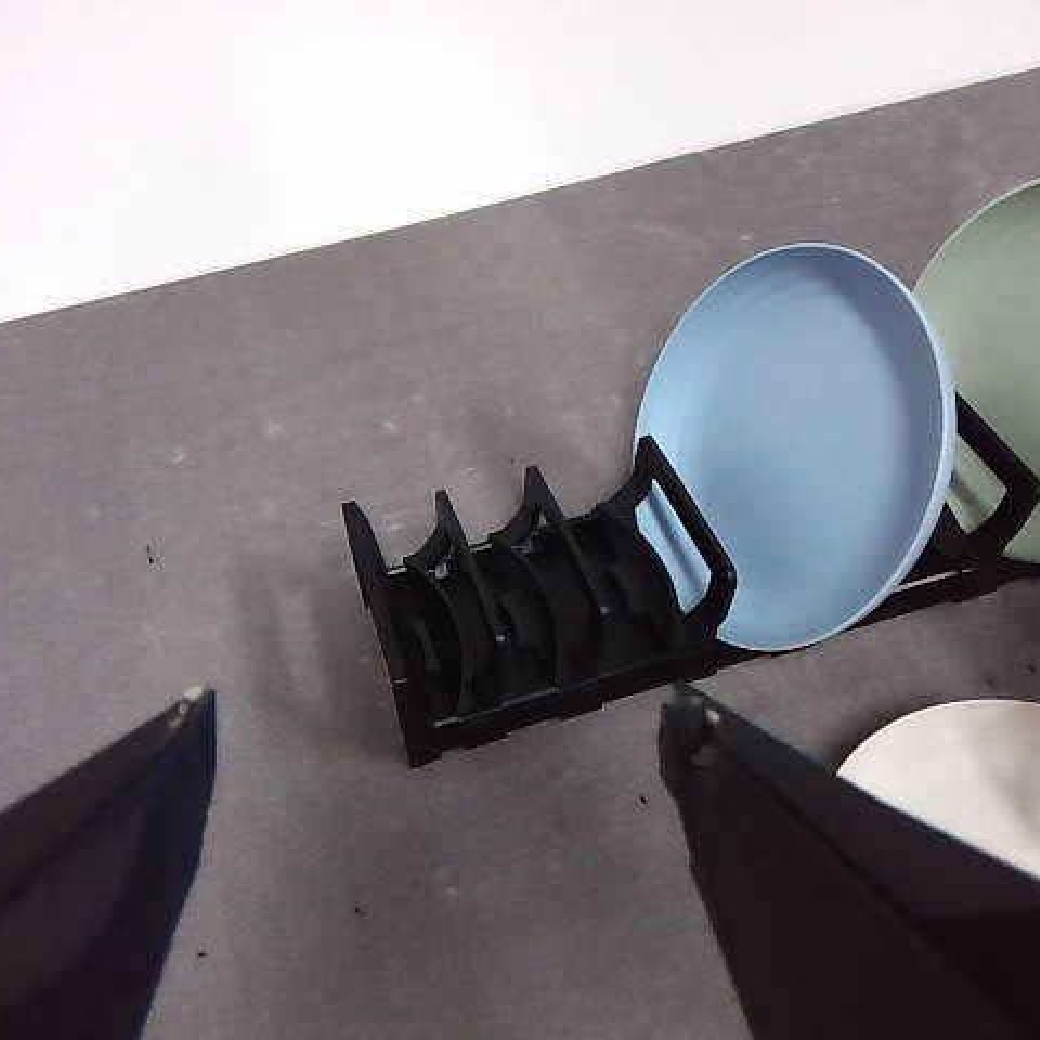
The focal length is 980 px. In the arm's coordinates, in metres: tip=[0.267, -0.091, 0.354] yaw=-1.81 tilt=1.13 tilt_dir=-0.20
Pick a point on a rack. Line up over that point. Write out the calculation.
Rack: at (555, 609)
Spot straight below the gripper: below the image
Error right in the image ≈ 0.037 m
Error up in the image ≈ 0.264 m
Image right, in the arm's axes = (cos(yaw), sin(yaw)) = (cos(-1.81), sin(-1.81)) = (-0.237, -0.972)
Image up, in the arm's axes = (-sin(yaw), cos(yaw)) = (0.972, -0.237)
Move = error right * image right + error up * image up = 0.037 * (-0.237, -0.972) + 0.264 * (0.972, -0.237) = (0.248, -0.099) m
Goal = tip + move = (0.267, -0.091) + (0.248, -0.099) = (0.515, -0.190) m
Length of the move = sqrt(0.248^2 + (-0.099)^2) = 0.267 m
Lined up before moving (within 0.02 m)? 0.267 >= 0.02, so no
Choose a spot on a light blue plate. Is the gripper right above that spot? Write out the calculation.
Light blue plate: at (791, 443)
Spot straight below the gripper: below the image
Error right in the image ≈ 0.163 m
Error up in the image ≈ 0.311 m
Image right, in the arm's axes = (cos(yaw), sin(yaw)) = (cos(-1.81), sin(-1.81)) = (-0.237, -0.972)
Image up, in the arm's axes = (-sin(yaw), cos(yaw)) = (0.972, -0.237)
Move = error right * image right + error up * image up = 0.163 * (-0.237, -0.972) + 0.311 * (0.972, -0.237) = (0.264, -0.232) m
Goal = tip + move = (0.267, -0.091) + (0.264, -0.232) = (0.531, -0.323) m
Length of the move = sqrt(0.264^2 + (-0.232)^2) = 0.351 m
Lined up (within 0.02 m)? 0.351 >= 0.02, so no
